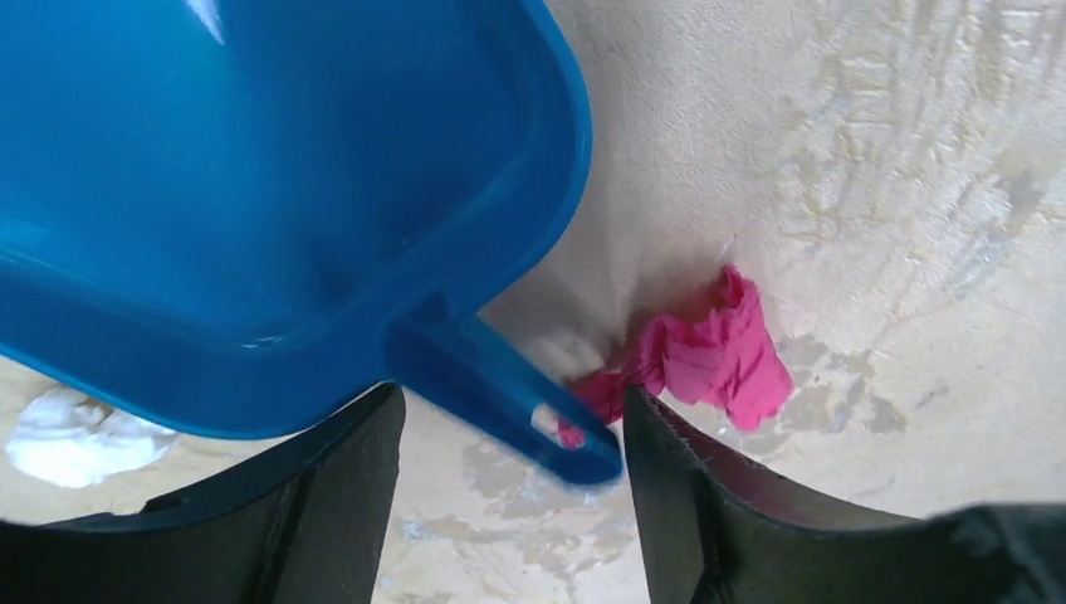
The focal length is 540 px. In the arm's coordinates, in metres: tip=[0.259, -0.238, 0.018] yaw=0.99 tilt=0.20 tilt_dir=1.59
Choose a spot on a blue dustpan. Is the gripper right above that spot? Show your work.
Blue dustpan: at (294, 169)
Where the gripper would land: (507, 371)
Error right in the image ~ -0.040 m
Error up in the image ~ 0.066 m
Image right, in the arm's axes = (cos(yaw), sin(yaw)) = (cos(0.99), sin(0.99)) = (0.549, 0.836)
Image up, in the arm's axes = (-sin(yaw), cos(yaw)) = (-0.836, 0.549)
Move = error right * image right + error up * image up = -0.040 * (0.549, 0.836) + 0.066 * (-0.836, 0.549) = (-0.077, 0.003) m
New position = tip + move = (0.259, -0.238) + (-0.077, 0.003) = (0.182, -0.235) m
Distance to move = sqrt((-0.077)**2 + 0.003**2) = 0.077 m
Lined up (within 0.02 m)? 0.077 >= 0.02, so no
